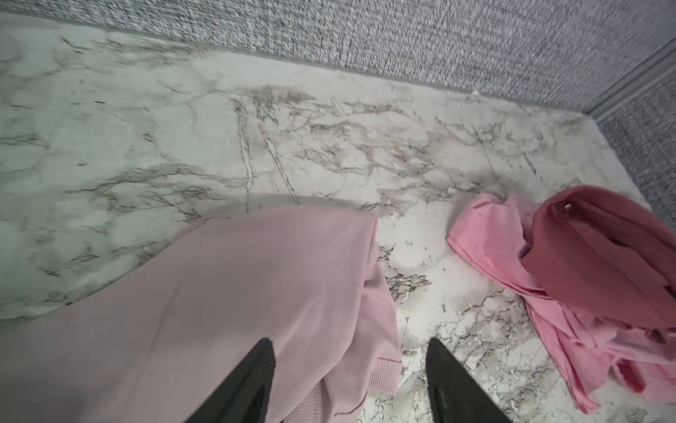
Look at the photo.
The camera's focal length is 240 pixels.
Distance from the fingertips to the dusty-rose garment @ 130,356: 0.174 meters.
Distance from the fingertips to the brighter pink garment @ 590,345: 0.320 meters.
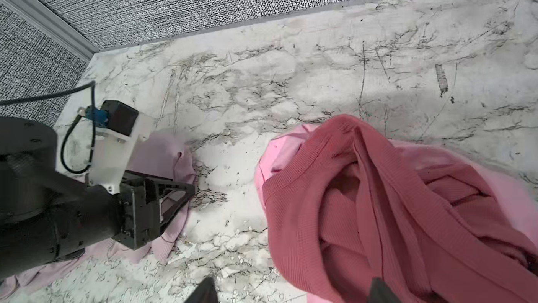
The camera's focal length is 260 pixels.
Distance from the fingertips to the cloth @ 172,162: 0.361 meters.
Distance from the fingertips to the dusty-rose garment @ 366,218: 0.099 meters.
